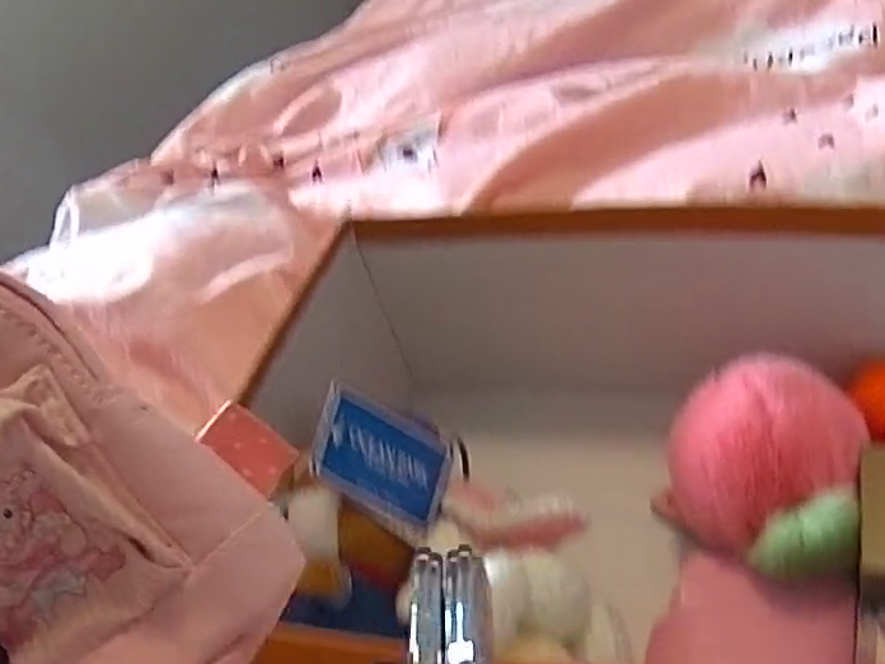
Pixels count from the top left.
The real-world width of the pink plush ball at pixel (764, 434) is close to 8.3 cm.
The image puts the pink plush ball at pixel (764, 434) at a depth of 34.3 cm.
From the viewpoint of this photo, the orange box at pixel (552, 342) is 45.3 cm away.
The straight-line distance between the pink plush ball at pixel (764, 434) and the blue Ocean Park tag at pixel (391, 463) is 14.4 cm.
